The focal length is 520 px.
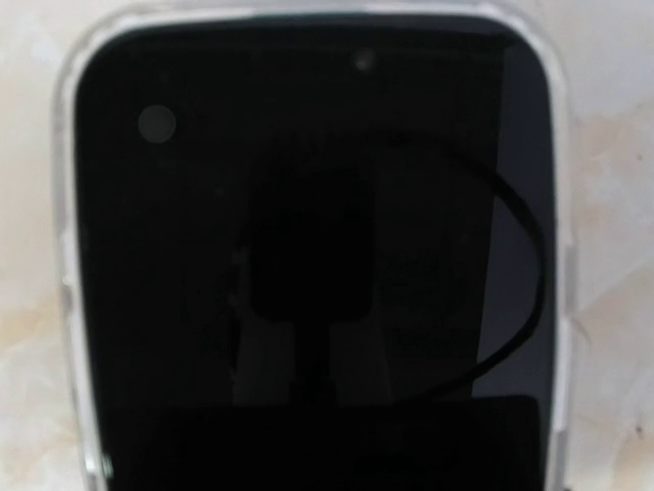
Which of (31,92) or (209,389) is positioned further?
(31,92)

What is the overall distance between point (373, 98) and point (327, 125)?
11mm

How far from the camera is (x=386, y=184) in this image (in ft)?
0.341

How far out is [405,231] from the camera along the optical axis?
0.103 meters

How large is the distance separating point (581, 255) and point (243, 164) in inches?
3.24

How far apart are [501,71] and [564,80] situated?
0.027 m

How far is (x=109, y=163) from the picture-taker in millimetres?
106

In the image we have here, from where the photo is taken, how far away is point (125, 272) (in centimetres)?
10.4

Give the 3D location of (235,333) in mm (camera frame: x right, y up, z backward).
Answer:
(-17, -17, -99)

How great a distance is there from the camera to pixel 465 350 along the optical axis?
0.101 meters

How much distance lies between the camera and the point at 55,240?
117mm

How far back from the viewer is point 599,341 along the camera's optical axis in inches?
4.63

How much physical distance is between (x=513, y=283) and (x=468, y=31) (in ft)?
0.184

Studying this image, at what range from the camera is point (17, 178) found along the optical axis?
4.62 inches

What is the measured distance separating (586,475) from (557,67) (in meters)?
0.103

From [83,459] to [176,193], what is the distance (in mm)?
69

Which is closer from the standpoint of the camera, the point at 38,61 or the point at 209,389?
the point at 209,389

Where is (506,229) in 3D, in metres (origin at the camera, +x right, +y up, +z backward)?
(0.038, 0.003, -0.105)

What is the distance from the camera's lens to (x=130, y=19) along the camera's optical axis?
0.391ft

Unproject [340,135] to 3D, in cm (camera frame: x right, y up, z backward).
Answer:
(0.4, 2.2, -10.4)
